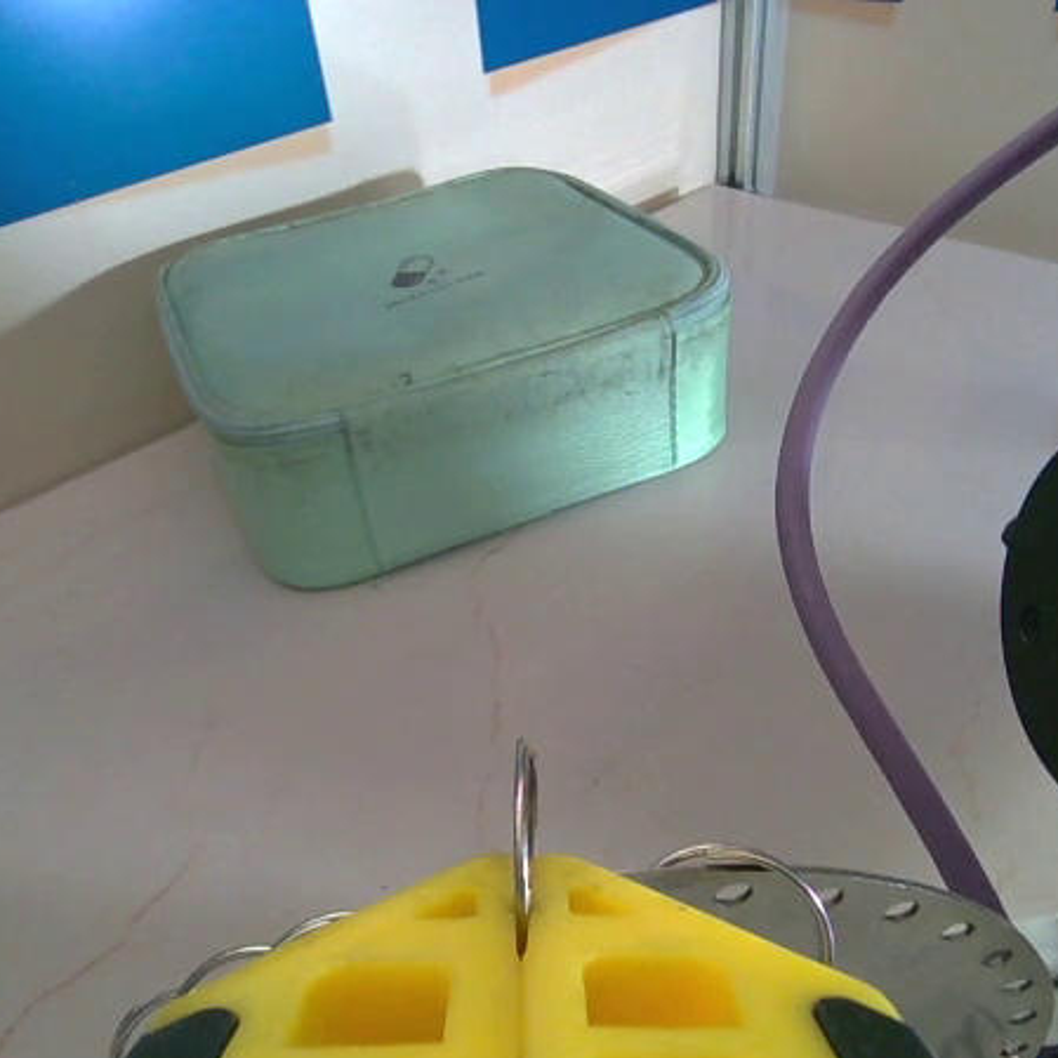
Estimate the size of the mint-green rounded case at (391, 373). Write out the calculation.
True span: about 24.4 cm
Edges: (215, 436), (715, 260)
Span in pixels = sqrt((715 - 215)^2 + (436 - 260)^2) = 530 px
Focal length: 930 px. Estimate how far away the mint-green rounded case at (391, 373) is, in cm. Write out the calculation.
Distance = focal length * true span / span in pixels = 930 * 24.4 / 530 = 42.8 cm
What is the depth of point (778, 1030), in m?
0.062
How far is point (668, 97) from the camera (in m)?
0.755
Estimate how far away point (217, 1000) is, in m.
0.067
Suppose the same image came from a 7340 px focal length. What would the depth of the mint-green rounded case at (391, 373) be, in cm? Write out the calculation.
Distance = focal length * true span / span in pixels = 7340 * 24.4 / 530 = 337.9 cm
